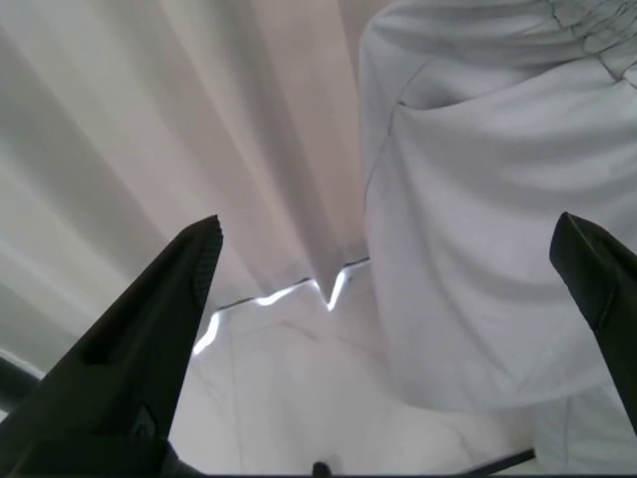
Can you tell if the spot at pixel (356, 372) is closer to the camera than the spot at pixel (616, 296)?
Answer:
No.
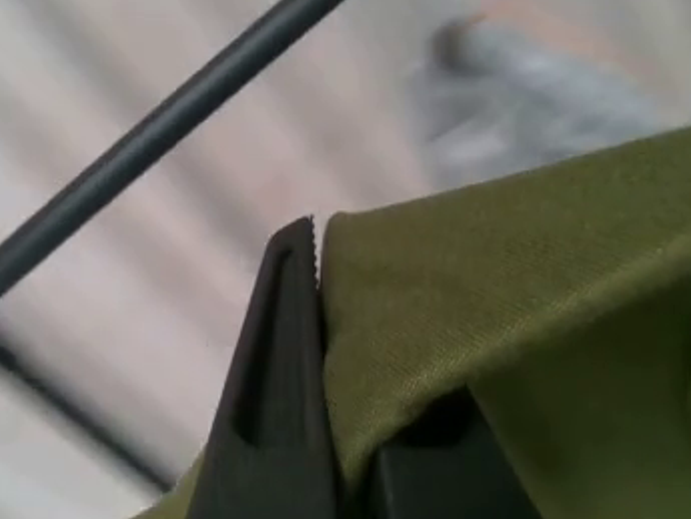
Can you tell if the spot at pixel (93, 97) is closer to the camera than the spot at pixel (337, 185)?
Answer:
Yes.
